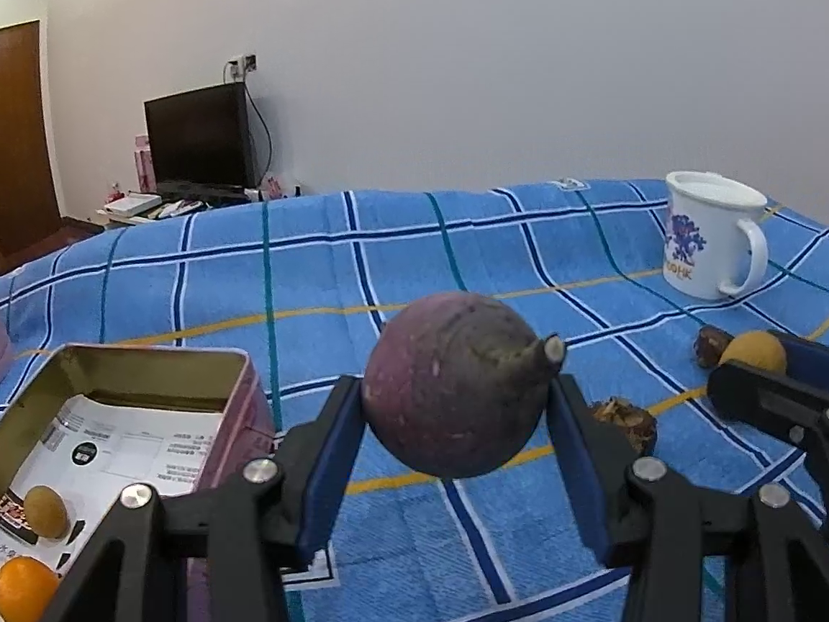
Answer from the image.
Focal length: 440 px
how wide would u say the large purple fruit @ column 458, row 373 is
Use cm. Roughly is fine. 4 centimetres, roughly.
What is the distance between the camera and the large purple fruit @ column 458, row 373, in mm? The camera is 97 millimetres from the large purple fruit @ column 458, row 373.
